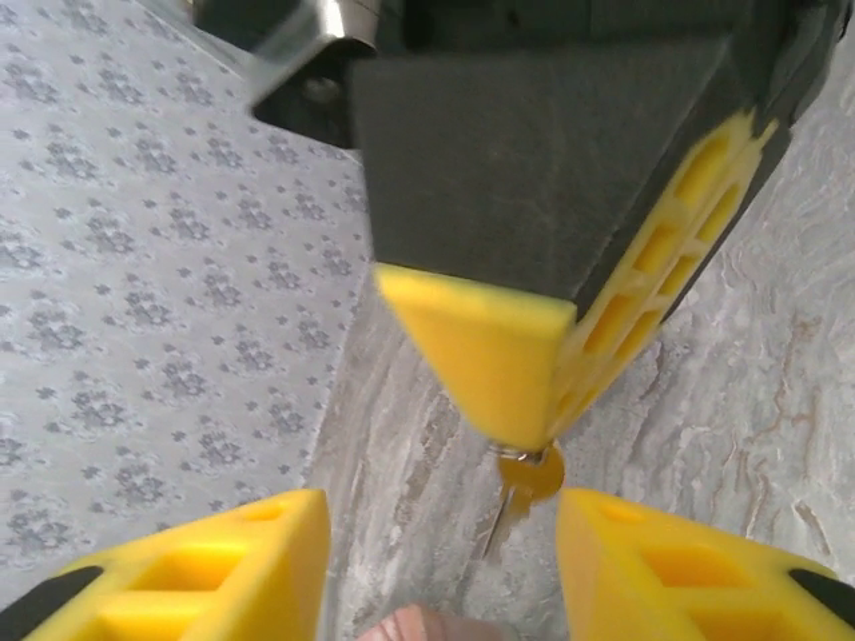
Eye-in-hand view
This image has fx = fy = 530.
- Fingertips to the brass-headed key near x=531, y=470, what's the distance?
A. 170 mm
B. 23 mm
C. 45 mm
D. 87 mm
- B. 23 mm
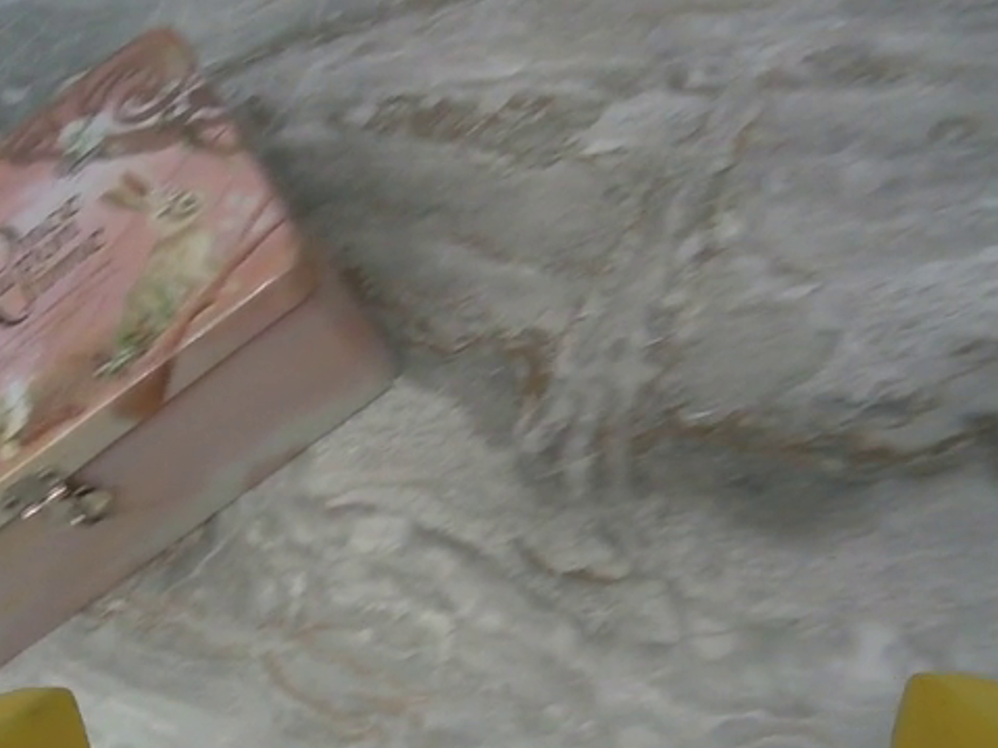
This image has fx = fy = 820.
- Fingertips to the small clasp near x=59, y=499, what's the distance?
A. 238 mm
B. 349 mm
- A. 238 mm
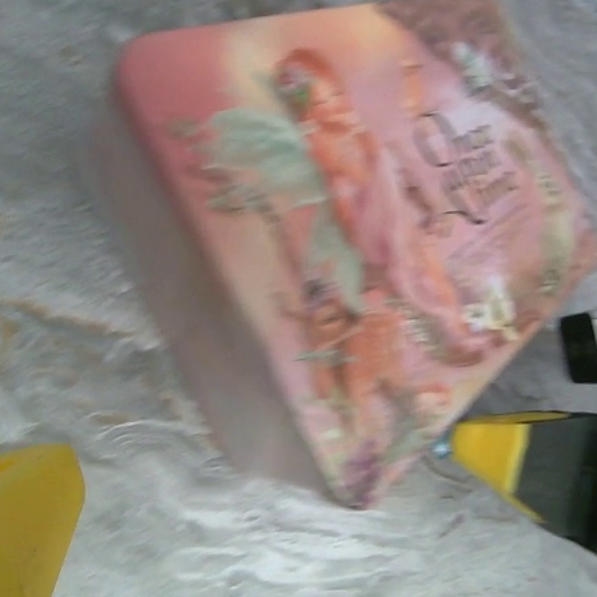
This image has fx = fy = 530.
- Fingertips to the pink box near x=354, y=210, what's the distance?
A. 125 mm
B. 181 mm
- A. 125 mm
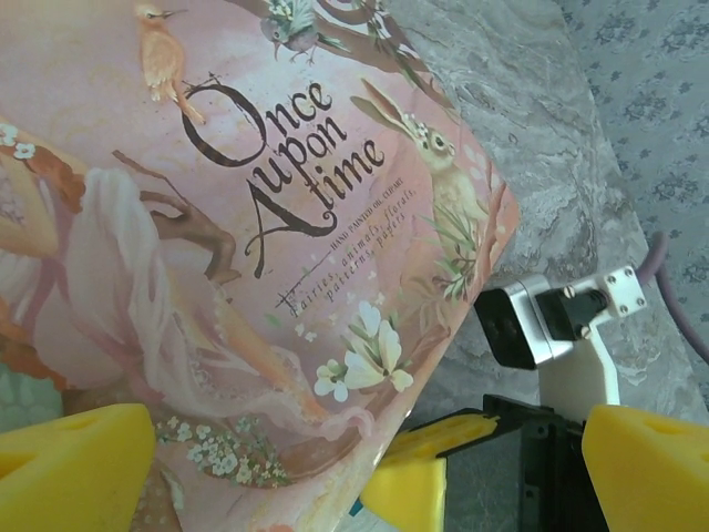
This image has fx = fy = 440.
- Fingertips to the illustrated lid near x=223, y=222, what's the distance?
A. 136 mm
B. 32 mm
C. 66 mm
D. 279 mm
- C. 66 mm
